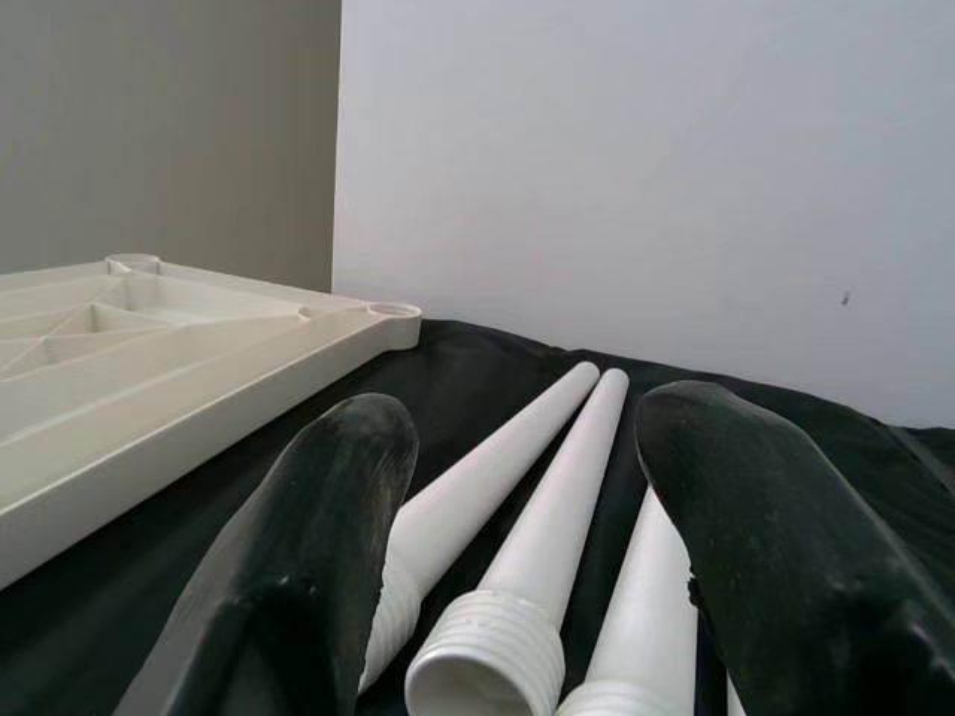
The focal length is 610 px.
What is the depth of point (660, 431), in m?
0.092
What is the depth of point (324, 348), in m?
0.490
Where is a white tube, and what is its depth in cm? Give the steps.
Position in the image: (442, 518)
Opposite edges: (424, 489), (478, 529)
Apparent size = sqrt((478 - 424)**2 + (529 - 489)**2) = 67 px
True size ~ 3.3 cm
Distance = focal length * true size / apparent size = 610 * 3.3 / 67 = 30.0 cm
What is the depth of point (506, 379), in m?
0.544
